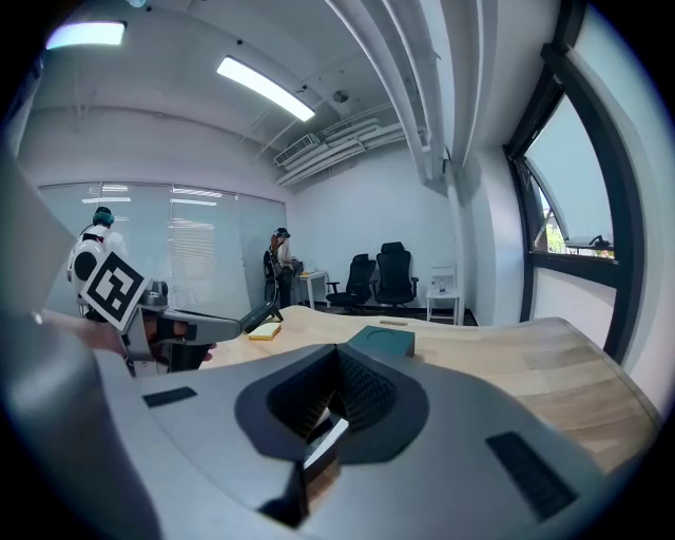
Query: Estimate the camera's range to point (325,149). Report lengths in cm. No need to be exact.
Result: 234 centimeters
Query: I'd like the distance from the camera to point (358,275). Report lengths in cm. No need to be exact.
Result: 264 centimeters
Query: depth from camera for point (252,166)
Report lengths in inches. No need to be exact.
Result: 107 inches
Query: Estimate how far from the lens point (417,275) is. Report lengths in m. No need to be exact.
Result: 2.37 meters
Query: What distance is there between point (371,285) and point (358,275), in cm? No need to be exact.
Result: 28 centimeters
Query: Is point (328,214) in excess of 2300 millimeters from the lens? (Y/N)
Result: Y
